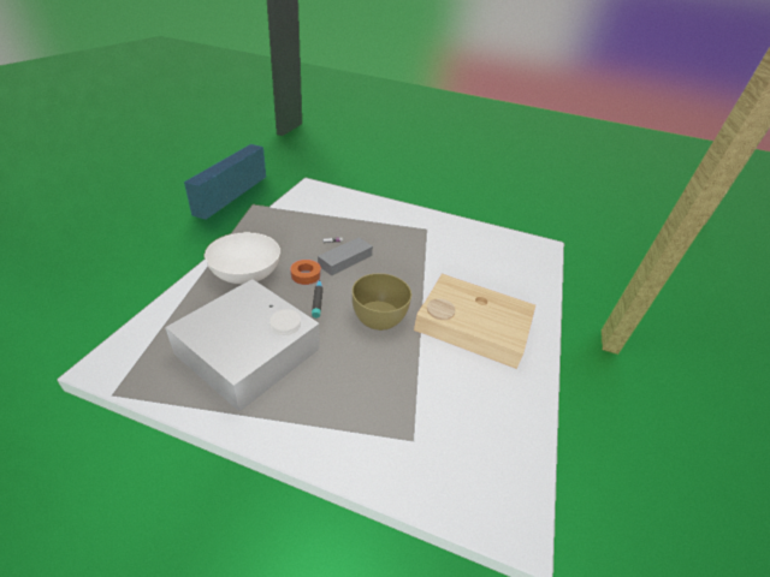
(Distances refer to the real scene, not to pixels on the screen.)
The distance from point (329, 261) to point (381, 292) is 13.4 cm.
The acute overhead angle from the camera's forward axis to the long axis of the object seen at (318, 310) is 7 deg.
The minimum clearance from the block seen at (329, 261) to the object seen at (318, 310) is 3.2 cm.
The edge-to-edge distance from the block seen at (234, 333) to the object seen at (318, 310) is 4.4 cm.
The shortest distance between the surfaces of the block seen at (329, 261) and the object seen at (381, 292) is 9.6 cm.
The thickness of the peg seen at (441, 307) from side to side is 5.1 cm.
